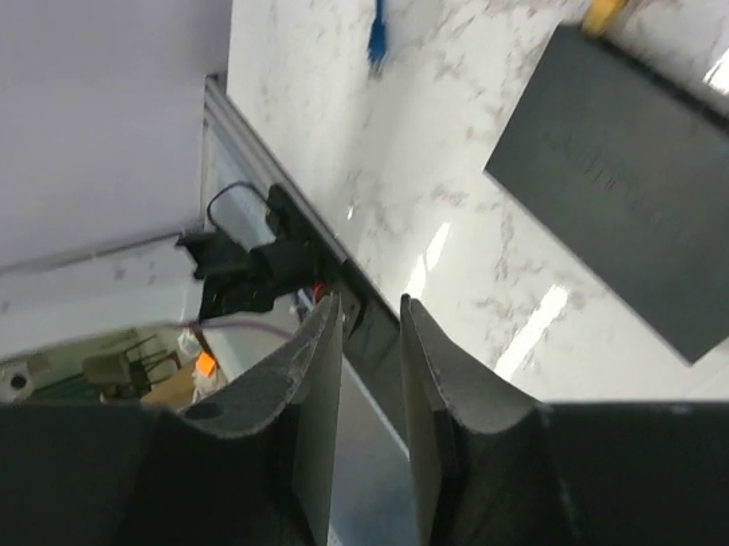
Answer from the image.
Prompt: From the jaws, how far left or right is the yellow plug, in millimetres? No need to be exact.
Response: Right: 117 mm.

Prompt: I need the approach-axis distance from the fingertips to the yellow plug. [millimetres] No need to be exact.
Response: 170 mm.

